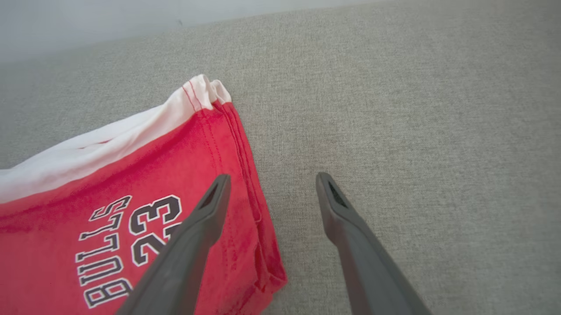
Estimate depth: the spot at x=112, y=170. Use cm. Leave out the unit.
14.4
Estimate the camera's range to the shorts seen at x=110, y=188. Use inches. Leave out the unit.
5.6
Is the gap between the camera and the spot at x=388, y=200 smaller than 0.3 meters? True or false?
True.
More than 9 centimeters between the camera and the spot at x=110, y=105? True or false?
True.
